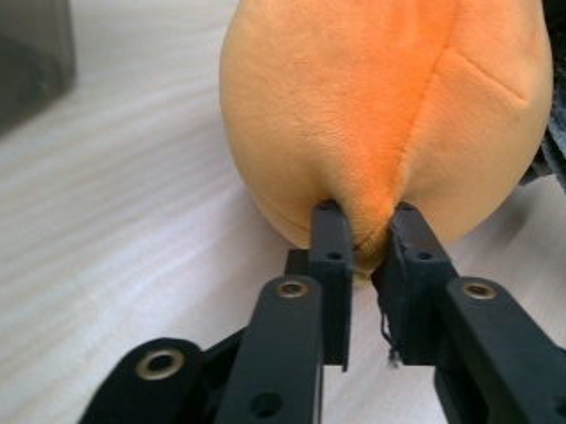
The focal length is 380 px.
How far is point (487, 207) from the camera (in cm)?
10.8
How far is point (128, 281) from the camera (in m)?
0.140
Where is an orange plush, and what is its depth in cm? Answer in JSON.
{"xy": [384, 92], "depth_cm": 10.0}
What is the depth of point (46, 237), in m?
0.142
